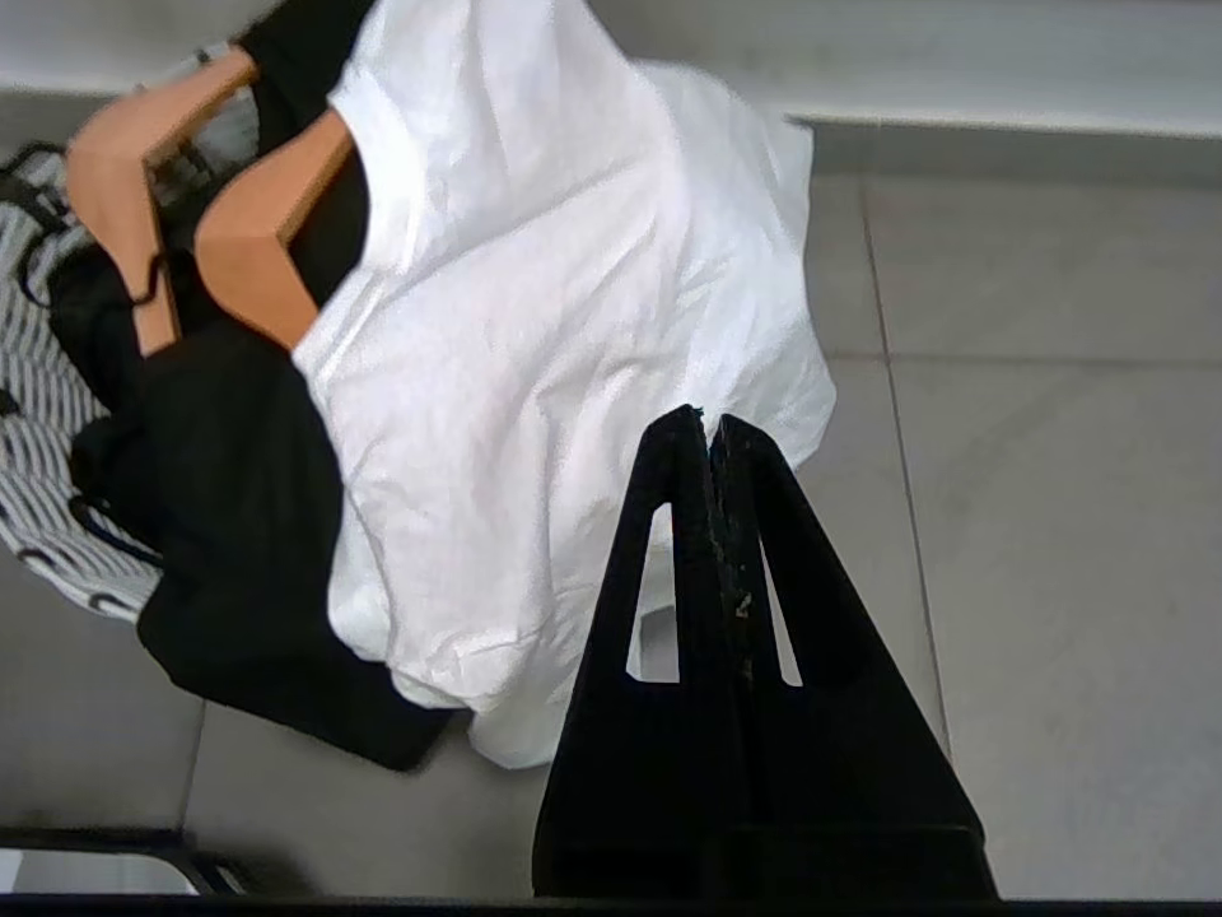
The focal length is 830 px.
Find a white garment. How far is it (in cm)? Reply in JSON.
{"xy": [568, 297], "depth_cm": 35.8}
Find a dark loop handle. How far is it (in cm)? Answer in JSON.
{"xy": [3, 182], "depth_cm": 43.2}
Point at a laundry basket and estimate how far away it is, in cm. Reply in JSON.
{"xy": [19, 405], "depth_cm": 42.3}
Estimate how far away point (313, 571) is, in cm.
37.3
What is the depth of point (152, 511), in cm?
41.7
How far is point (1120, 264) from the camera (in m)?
0.871
